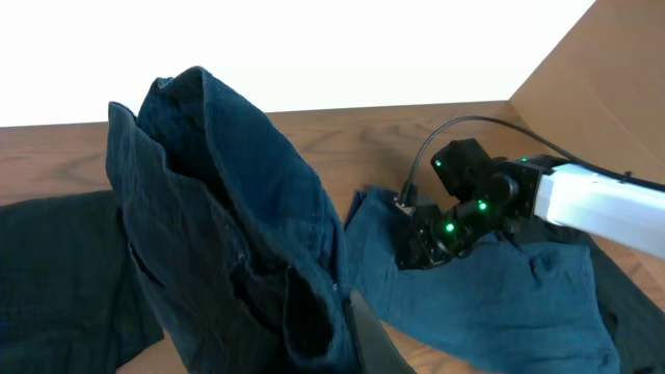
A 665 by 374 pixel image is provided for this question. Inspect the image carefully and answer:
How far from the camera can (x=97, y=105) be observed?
530mm

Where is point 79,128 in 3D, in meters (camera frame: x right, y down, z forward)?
(-0.419, -0.098, 0.546)

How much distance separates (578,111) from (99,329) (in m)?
1.08

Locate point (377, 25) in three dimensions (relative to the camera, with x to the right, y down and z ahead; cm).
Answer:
(7.6, -29.3, 60.6)

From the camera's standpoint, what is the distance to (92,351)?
352 mm

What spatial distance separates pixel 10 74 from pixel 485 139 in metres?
0.93

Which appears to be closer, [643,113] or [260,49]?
[260,49]

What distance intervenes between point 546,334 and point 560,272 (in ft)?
0.47

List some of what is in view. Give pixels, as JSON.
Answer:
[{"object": "cloth", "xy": [224, 239]}]

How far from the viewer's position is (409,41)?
0.67 m

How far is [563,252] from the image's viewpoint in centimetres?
69.4

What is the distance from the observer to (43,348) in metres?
0.34

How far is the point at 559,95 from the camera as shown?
2.968 feet

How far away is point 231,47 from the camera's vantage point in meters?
0.53

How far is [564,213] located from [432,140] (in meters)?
0.48

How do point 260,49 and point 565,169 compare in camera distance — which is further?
point 260,49

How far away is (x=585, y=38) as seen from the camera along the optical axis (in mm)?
838

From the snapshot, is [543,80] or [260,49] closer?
[260,49]
